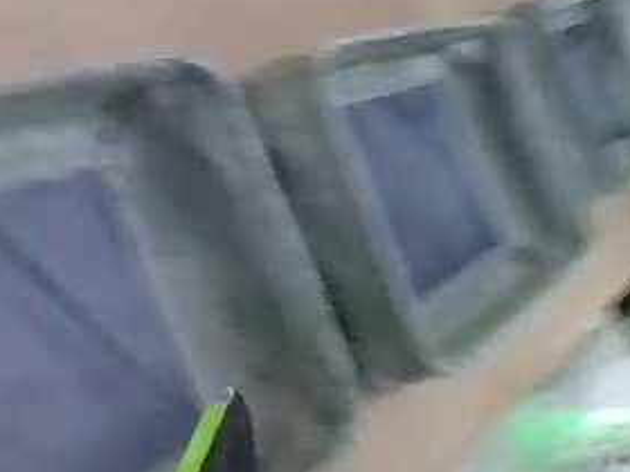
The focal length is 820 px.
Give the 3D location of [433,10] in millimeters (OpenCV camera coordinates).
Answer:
(107, -211, 737)

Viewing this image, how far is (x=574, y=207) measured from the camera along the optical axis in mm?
682

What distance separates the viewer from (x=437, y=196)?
0.657 meters

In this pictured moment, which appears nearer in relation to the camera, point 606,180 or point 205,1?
point 205,1

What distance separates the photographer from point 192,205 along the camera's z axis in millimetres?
453

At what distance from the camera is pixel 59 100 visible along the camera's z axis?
1.248ft

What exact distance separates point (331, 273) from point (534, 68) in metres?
0.374

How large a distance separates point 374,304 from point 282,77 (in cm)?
14.8

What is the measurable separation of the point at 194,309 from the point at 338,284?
9.3cm

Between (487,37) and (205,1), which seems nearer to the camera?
(205,1)

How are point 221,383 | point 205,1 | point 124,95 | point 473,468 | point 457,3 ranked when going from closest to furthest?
point 124,95 → point 221,383 → point 205,1 → point 457,3 → point 473,468

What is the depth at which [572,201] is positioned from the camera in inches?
26.86

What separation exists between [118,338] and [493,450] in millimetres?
558

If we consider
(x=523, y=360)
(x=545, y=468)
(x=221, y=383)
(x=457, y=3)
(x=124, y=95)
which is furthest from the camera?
(x=545, y=468)

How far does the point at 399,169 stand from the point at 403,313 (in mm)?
183

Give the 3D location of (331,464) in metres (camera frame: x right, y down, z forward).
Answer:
(0.007, 0.114, 0.399)

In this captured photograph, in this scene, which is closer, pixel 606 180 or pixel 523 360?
pixel 523 360

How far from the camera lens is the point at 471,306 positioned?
63.9cm

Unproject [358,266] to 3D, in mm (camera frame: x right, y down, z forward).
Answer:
(26, 18, 487)

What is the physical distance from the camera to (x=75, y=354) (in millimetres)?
409

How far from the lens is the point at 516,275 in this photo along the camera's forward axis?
0.690 meters

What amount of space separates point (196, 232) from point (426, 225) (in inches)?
9.32

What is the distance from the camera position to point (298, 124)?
1.584 ft
